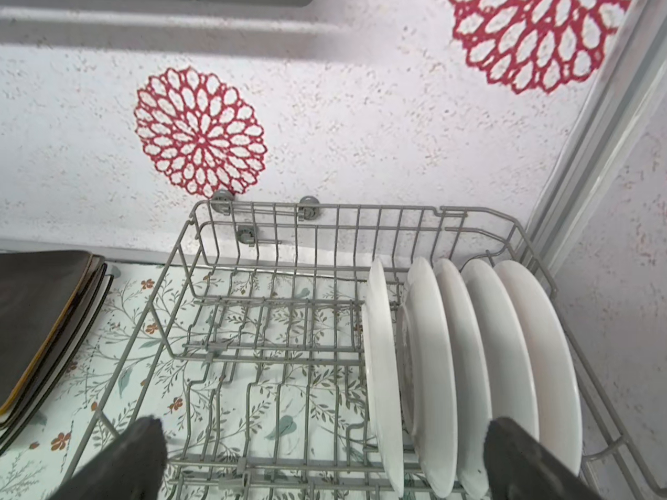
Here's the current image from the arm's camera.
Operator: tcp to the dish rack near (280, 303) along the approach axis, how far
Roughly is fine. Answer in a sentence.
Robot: Ignoring sideways offset, the dish rack near (280, 303) is ahead of the fingertips along the tool axis by 32 cm.
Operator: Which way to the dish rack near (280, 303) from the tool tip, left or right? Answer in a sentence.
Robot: In this image, the dish rack near (280, 303) sits on the gripper's left.
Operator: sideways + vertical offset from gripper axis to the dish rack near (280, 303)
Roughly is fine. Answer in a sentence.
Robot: To center the dish rack near (280, 303) on the tool axis, the gripper moves 6 cm left and 20 cm down.
